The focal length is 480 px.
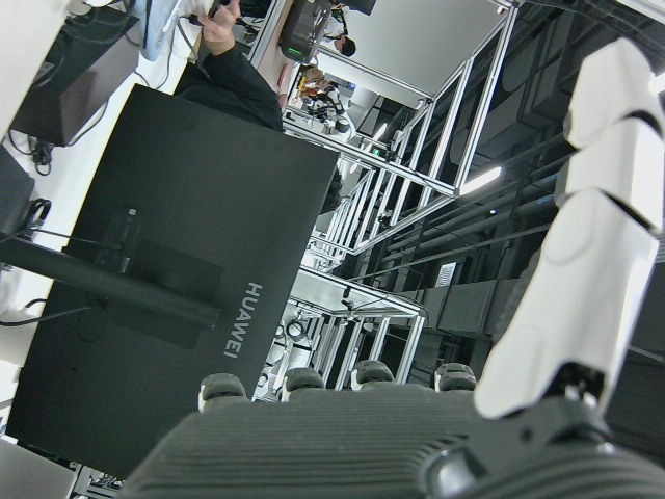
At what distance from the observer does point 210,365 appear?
0.666 m

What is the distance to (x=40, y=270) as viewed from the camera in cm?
56.2

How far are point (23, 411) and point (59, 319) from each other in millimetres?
142

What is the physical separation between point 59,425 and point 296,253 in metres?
0.413

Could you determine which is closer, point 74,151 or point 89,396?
point 89,396

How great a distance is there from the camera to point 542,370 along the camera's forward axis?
82mm

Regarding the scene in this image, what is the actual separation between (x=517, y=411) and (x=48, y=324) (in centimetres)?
73.1

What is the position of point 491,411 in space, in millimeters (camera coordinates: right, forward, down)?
(29, 87, 29)

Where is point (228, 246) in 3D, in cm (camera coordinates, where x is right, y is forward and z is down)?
(-14.8, 67.3, -0.8)

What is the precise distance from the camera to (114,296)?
0.578 meters

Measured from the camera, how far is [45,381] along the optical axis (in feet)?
2.205

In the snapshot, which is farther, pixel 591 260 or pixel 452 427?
pixel 452 427

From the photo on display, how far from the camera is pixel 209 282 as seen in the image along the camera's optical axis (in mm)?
670

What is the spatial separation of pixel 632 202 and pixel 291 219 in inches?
23.78

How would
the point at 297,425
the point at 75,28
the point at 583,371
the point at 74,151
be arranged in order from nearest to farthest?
the point at 583,371
the point at 297,425
the point at 75,28
the point at 74,151

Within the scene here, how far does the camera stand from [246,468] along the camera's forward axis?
0.315 ft

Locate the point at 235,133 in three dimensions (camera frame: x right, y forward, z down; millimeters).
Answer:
(-140, 684, -169)

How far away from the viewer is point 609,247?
0.279 ft

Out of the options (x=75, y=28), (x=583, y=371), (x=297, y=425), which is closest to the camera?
(x=583, y=371)

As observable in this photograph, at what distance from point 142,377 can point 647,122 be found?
674 millimetres

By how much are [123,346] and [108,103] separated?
1.484 feet

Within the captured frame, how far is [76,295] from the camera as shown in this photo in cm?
67.3

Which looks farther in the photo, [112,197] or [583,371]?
[112,197]
